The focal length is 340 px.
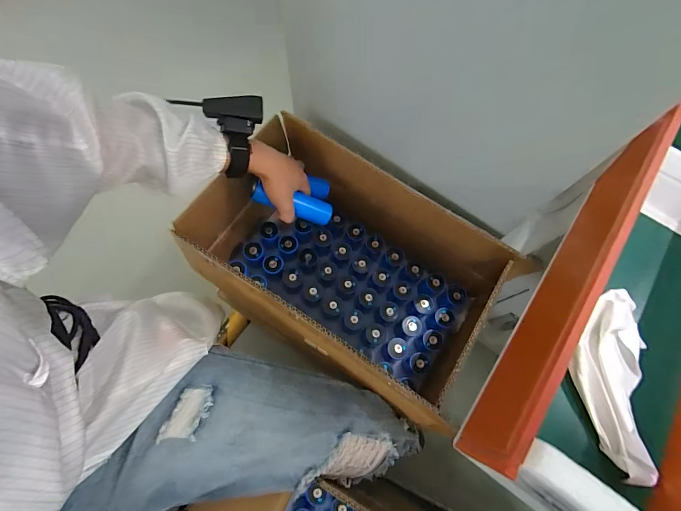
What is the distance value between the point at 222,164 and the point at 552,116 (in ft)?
2.039

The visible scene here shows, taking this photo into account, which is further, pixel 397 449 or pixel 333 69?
pixel 333 69

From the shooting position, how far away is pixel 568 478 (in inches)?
9.08

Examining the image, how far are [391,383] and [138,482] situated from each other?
0.322 metres

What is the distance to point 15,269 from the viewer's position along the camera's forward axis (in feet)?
0.545

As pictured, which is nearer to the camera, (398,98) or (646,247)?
(646,247)

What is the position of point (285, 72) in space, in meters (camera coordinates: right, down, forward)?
(-0.091, -0.306, 0.560)

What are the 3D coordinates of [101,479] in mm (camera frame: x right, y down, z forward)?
(-258, 241, 362)

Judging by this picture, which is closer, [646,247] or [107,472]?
[107,472]

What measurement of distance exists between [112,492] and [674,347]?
25.67 inches

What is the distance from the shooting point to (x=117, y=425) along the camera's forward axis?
36.2 centimetres

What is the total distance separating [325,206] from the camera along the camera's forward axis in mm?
570

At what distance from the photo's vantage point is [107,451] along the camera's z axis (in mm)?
351

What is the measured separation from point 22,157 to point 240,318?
33.30 inches

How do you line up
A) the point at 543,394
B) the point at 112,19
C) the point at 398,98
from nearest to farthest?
1. the point at 543,394
2. the point at 112,19
3. the point at 398,98

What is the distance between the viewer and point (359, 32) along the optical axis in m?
0.488

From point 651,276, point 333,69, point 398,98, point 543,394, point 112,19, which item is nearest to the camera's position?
point 543,394

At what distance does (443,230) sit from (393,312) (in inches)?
7.42

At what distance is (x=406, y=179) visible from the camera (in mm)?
536

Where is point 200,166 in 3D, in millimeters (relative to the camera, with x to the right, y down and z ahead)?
(-164, -105, 393)

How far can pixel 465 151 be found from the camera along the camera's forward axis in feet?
2.463

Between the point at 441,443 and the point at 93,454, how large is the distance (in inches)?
32.96

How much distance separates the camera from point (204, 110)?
408 millimetres
